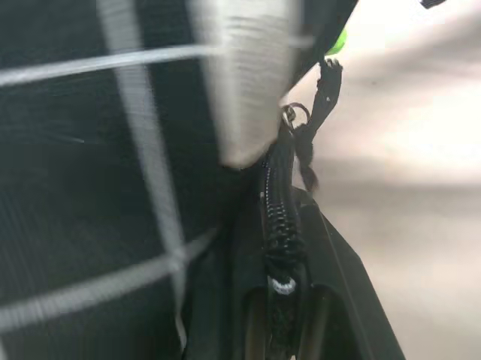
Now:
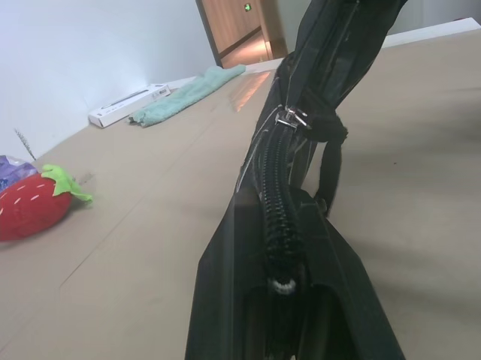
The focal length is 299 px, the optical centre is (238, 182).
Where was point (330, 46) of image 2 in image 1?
moved
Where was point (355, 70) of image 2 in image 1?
moved
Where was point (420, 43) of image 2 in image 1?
out of view
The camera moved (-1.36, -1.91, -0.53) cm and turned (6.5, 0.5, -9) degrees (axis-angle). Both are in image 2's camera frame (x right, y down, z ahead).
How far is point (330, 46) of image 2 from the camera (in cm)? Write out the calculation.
In image 1: it moved, so can't triangulate
Depth by eye ≈ 10.8 cm
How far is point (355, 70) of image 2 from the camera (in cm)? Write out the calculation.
In image 1: it moved, so can't triangulate
Depth by eye ≈ 11.2 cm
